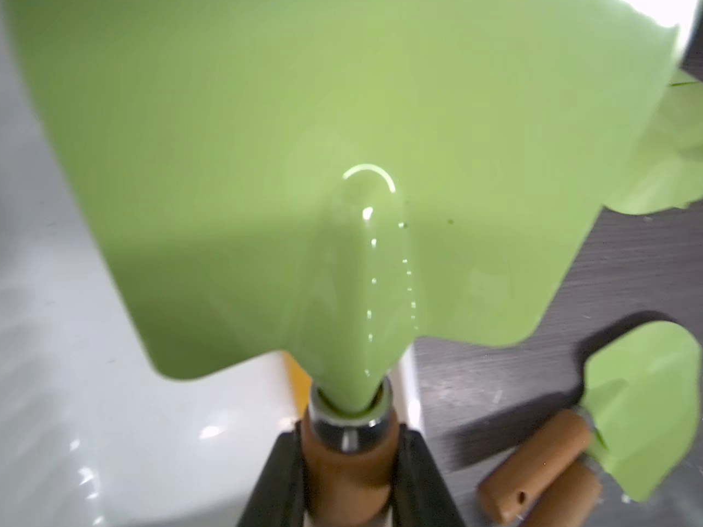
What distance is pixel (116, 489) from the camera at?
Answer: Somewhere near 7 in.
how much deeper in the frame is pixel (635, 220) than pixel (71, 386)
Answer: The gap is 3 in.
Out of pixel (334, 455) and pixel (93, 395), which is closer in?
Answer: That would be pixel (334, 455).
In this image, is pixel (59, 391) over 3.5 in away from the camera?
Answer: yes
